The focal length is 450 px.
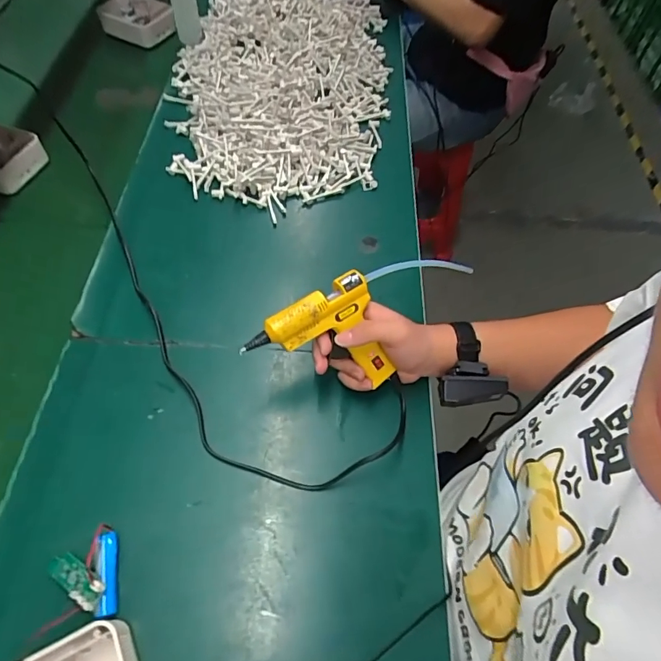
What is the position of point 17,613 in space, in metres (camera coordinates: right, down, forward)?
(-0.278, 0.251, 0.403)

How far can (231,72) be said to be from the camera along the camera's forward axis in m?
0.823

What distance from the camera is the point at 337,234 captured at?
679mm

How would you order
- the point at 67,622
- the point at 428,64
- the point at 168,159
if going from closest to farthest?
the point at 67,622 → the point at 168,159 → the point at 428,64

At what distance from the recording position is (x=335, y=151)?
2.403 feet

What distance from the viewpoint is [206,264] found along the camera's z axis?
639 millimetres

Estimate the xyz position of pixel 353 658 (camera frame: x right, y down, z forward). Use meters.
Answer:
(0.021, 0.293, 0.405)

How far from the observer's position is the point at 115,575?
412mm

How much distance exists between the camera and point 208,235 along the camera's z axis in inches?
25.69

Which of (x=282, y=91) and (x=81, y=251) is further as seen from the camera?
(x=282, y=91)

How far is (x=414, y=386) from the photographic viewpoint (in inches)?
20.88

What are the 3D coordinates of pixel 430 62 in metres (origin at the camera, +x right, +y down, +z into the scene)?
(0.246, -0.656, 1.111)

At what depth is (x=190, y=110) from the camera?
2.557 ft

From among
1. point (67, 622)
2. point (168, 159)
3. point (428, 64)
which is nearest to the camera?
point (67, 622)

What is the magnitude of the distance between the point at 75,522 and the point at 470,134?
1.188 m

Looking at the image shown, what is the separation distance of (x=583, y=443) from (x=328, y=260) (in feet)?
1.435

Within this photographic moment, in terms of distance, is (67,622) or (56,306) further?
(56,306)

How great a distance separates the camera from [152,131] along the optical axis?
737 mm

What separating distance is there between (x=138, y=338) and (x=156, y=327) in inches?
0.98

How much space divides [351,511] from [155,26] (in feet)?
3.206

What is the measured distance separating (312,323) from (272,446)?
144 millimetres

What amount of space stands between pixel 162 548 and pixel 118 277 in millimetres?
333

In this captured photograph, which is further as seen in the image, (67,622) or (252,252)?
(252,252)
